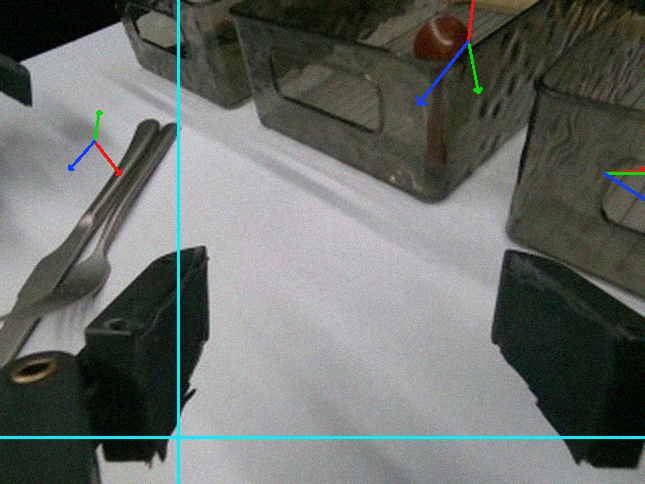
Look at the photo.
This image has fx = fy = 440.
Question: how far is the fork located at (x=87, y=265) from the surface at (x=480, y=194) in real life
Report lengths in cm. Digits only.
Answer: 21.1

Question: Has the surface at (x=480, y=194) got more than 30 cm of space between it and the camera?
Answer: No

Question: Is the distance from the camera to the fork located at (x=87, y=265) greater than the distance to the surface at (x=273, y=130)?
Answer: No

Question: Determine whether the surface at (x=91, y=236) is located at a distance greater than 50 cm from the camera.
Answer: No

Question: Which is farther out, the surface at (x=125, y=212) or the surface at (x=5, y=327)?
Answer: surface at (x=125, y=212)

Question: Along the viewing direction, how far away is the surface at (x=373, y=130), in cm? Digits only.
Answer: 22.7

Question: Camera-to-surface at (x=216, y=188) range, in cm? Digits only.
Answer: 26.2

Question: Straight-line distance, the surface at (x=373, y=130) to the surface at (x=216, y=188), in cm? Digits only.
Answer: 10.0

